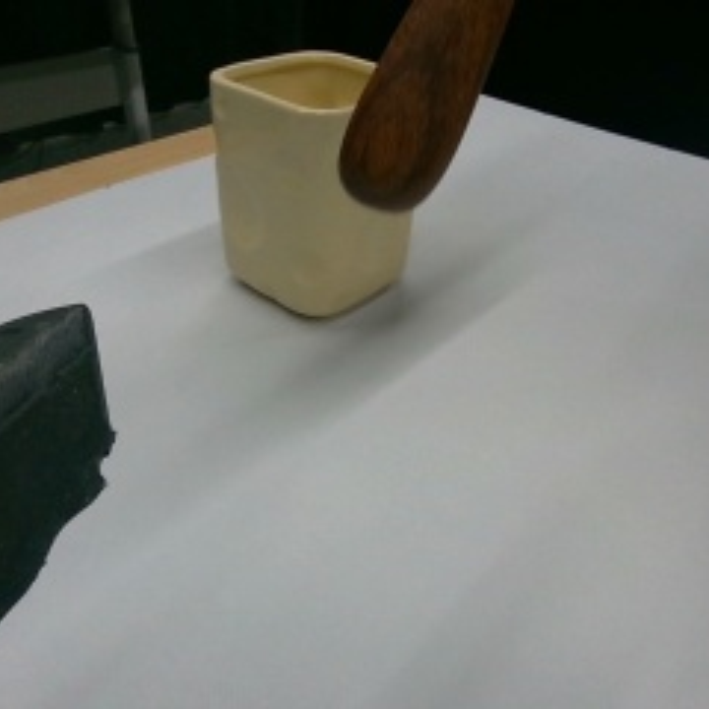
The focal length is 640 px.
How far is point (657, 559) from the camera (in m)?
0.236
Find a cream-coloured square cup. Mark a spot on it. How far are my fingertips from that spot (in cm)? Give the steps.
Where the fingertips would meet: at (432, 366), depth: about 11.2 cm
Cream-coloured square cup: at (317, 246), depth: about 30.1 cm
Forward = object depth - fingertip depth = 30.1 - 11.2 = 18.9 cm
Right of the fingertips: about -3.7 cm
Down from the fingertips: about -5.3 cm
Straight-line distance = sqrt(forward^2 + right^2 + down^2) = sqrt(18.9^2 + (-3.7)^2 + (-5.3)^2) = 20.0 cm
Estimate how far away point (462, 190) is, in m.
0.477
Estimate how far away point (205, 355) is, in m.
0.310
